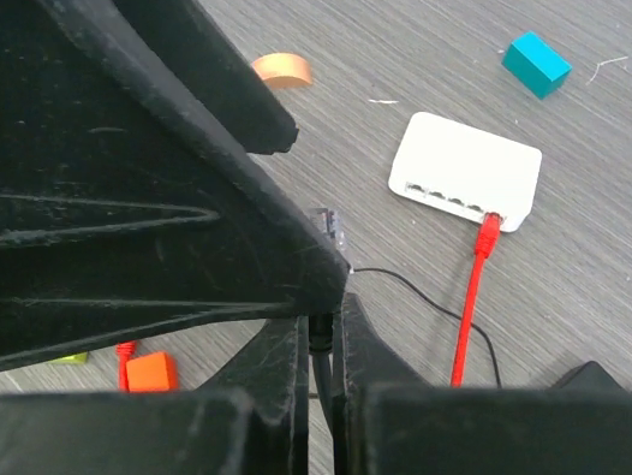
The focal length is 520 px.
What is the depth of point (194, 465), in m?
0.032
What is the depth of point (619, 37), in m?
0.476
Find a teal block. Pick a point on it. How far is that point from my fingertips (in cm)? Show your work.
Where the fingertips would meet: at (324, 304), depth ~ 14.9 cm
Teal block: at (534, 63), depth ~ 42.9 cm
Ahead = object depth - fingertip depth = 42.9 - 14.9 = 28.0 cm
Right of the fingertips ~ 16.8 cm
Down from the fingertips ~ -16.6 cm
Distance = sqrt(ahead**2 + right**2 + down**2) = sqrt(28.0**2 + 16.8**2 + (-16.6)**2) = 36.6 cm
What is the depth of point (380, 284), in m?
0.375
